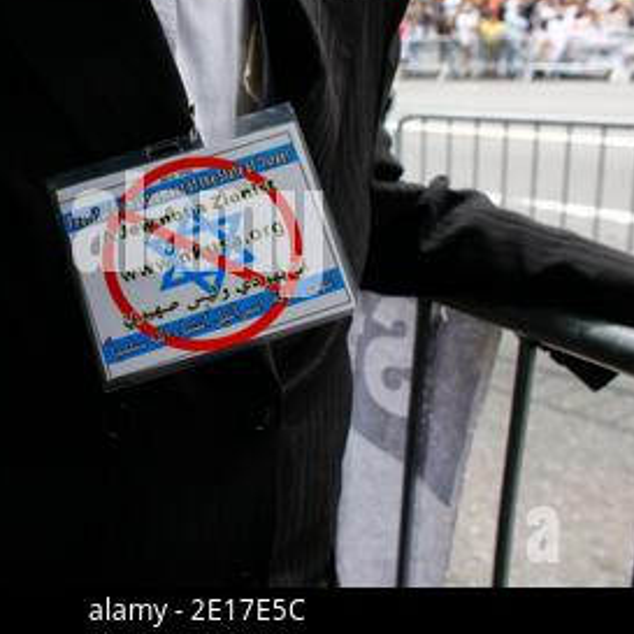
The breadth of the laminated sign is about 0.16 m.
